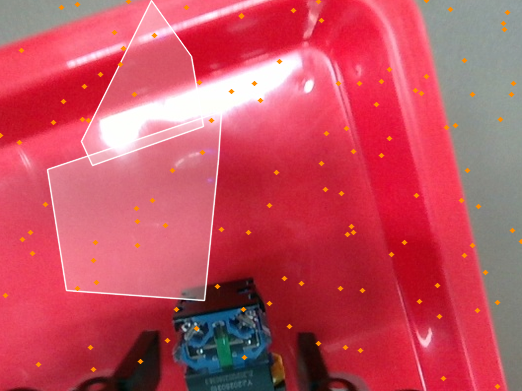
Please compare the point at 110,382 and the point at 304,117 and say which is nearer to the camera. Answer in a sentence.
Of the two, the point at 110,382 and the point at 304,117, the one nearest the camera is the point at 110,382.
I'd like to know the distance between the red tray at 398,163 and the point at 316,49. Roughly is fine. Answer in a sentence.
The real-world distance between the red tray at 398,163 and the point at 316,49 is approximately 0.05 meters.
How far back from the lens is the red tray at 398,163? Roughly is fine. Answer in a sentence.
The depth of the red tray at 398,163 is 0.15 meters.
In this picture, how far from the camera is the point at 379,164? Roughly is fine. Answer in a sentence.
By my estimate, the point at 379,164 is 0.16 meters from the camera.
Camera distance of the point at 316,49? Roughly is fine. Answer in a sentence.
The distance from the camera to the point at 316,49 is 0.15 meters.
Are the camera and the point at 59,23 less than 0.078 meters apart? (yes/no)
no
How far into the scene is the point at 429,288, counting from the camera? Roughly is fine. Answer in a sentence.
In camera coordinates, the point at 429,288 has a depth of 0.16 meters.
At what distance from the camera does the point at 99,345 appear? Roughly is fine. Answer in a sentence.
The depth of the point at 99,345 is 0.16 meters.
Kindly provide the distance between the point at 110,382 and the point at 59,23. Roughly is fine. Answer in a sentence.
The point at 110,382 and the point at 59,23 sit about 0.13 meters from each other.
